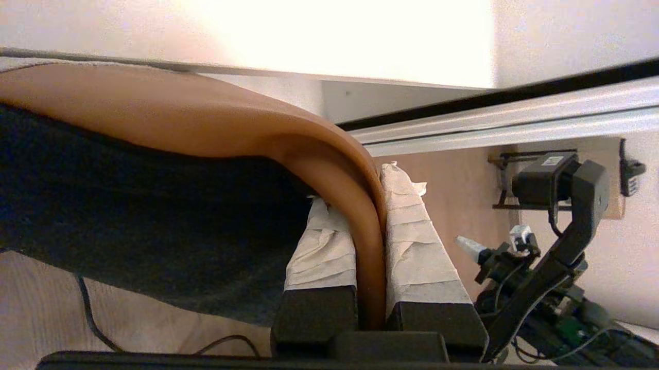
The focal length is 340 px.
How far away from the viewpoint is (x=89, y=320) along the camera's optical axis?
59.8 cm

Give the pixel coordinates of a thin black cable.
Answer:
[90,318]

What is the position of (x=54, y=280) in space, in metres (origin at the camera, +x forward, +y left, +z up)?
(0.577, 0.482, -0.163)

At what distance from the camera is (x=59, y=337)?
0.570m

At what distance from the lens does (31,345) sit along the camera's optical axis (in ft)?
1.786

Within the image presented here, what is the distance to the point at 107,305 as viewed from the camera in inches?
24.60

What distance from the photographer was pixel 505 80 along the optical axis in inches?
23.18

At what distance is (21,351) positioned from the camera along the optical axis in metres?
0.535

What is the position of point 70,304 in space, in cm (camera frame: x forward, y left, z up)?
(58.7, 46.3, -21.0)

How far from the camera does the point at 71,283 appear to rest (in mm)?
594

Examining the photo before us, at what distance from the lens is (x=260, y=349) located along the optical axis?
0.837 meters
